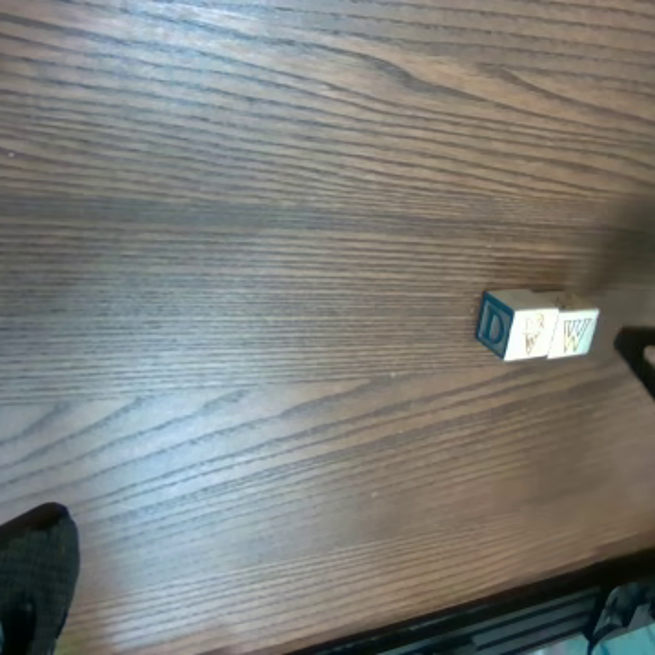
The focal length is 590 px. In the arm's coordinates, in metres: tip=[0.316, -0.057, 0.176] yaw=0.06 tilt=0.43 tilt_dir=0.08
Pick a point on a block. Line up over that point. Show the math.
Block: pixel (517, 312)
Where the gripper would land: (189, 231)
Gap right in the image ≈ 0.155 m
Gap up in the image ≈ -0.051 m
Image right, in the arm's axes = (cos(yaw), sin(yaw)) = (cos(0.06), sin(0.06)) = (0.998, 0.060)
Image up, in the arm's axes = (-sin(yaw), cos(yaw)) = (-0.060, 0.998)
Move = gap right · image right + gap up · image up = 0.155 · (0.998, 0.060) + (-0.051) · (-0.060, 0.998) = (0.158, -0.042) m
Goal = tip + move = (0.316, -0.057) + (0.158, -0.042) = (0.474, -0.099) m
Length of the move = √(0.158² + (-0.042)²) = 0.163 m
Lined up before the move (within 0.02 m)? 0.163 ≥ 0.02, so no
